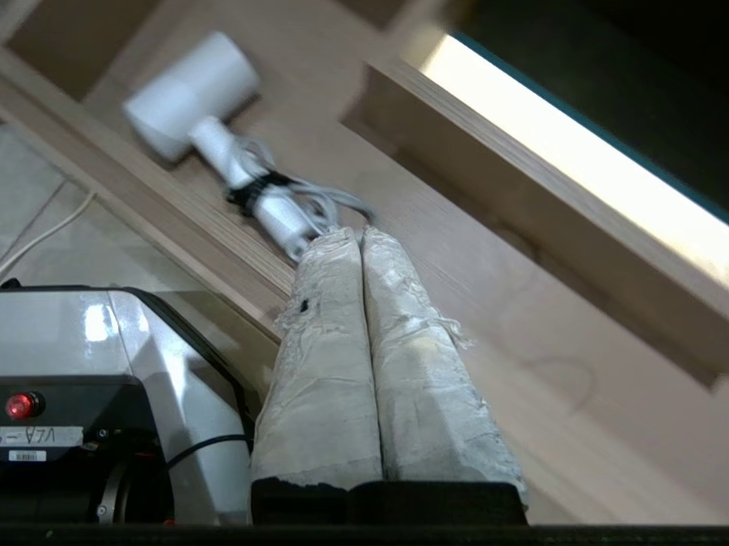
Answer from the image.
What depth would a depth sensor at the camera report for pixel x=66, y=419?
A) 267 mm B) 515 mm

B

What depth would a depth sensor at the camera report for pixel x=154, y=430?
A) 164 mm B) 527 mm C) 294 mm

B

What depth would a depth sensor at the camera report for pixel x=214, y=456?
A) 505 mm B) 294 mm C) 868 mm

A

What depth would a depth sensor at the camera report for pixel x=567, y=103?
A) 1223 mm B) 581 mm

B

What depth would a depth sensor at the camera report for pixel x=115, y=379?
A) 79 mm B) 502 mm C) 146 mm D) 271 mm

B

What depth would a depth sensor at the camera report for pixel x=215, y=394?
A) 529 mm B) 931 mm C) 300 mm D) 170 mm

A

